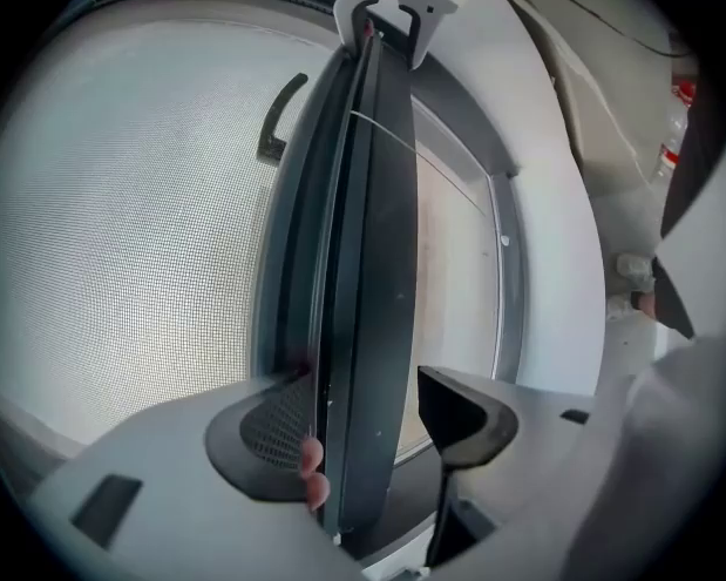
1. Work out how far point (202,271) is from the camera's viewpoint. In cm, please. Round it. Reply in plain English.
The estimated depth of point (202,271) from the camera is 13 centimetres.
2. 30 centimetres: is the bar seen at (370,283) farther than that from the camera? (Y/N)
N
